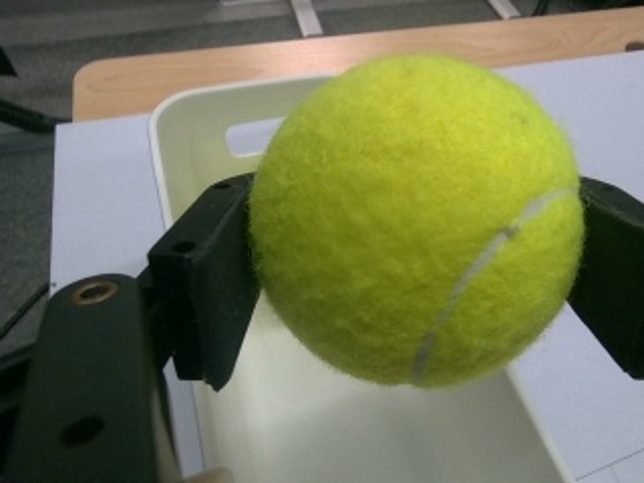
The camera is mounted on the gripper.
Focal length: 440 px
The yellow-green tennis ball lies at roughly six centimetres from the camera.
The breadth of the yellow-green tennis ball is about five centimetres.
The picture puts the white rectangular bin at a depth of twenty-one centimetres.
Going straight from the white rectangular bin at x=196, y=129 to the yellow-green tennis ball at x=417, y=216 covers eighteen centimetres.
